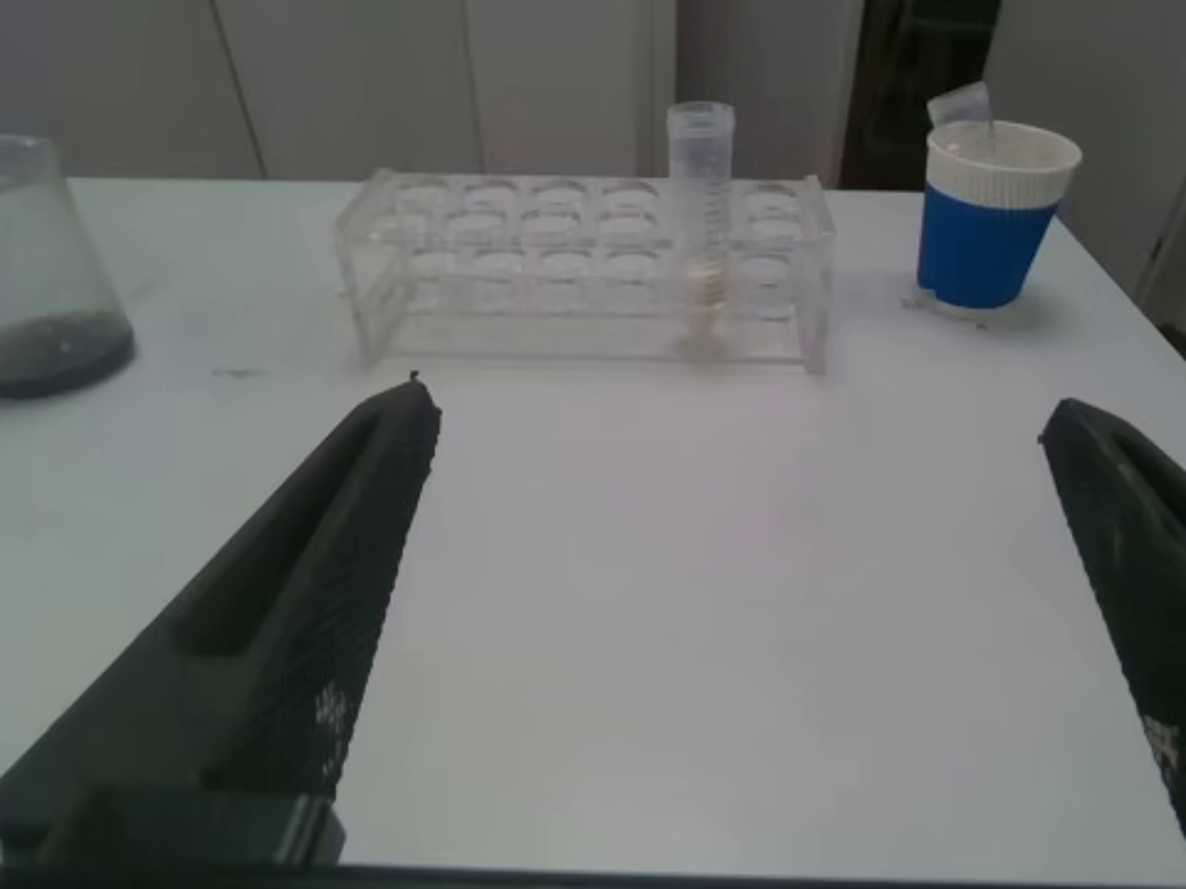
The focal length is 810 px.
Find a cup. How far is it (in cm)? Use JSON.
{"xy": [1001, 164], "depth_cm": 43.4}
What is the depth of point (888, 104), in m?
2.687
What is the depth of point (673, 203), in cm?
38.3
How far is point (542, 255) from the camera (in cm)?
39.6
